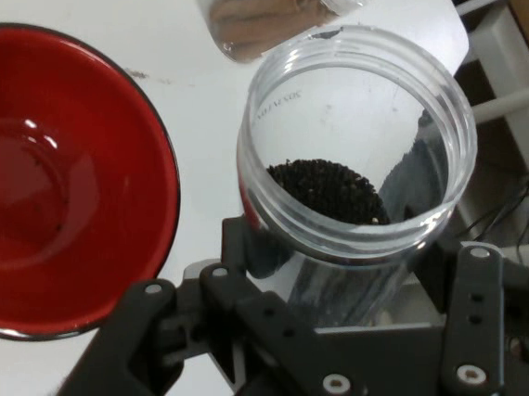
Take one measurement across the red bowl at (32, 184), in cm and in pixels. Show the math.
Actual span ~ 15.2 cm
Opposite edges: (60, 33), (60, 338)
Apparent span = 338 - 33 = 305 px
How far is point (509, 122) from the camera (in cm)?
127.2
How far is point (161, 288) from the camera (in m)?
0.14
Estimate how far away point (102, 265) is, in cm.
30.8
